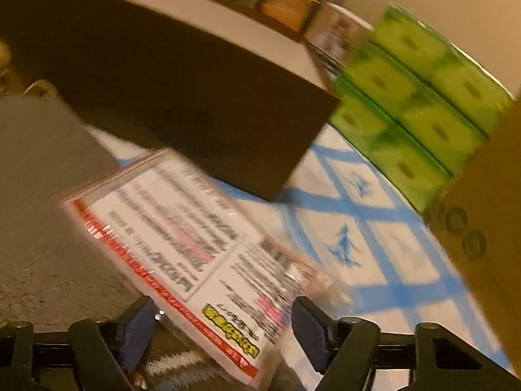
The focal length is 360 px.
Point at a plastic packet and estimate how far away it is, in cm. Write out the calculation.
Pixel: (220, 278)
Edge pixels: (104, 180), (284, 331)
Apparent size = √((284 − 104)² + (331 − 180)²) = 235 px
Actual size ≈ 13.3 cm
Depth = focal length × actual size ÷ apparent size = 360 × 13.3 ÷ 235 = 20.4 cm
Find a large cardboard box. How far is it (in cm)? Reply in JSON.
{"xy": [520, 222], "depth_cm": 33.9}
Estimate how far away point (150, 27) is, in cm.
23.4
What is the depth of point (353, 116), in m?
0.550
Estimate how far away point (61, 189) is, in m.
0.173
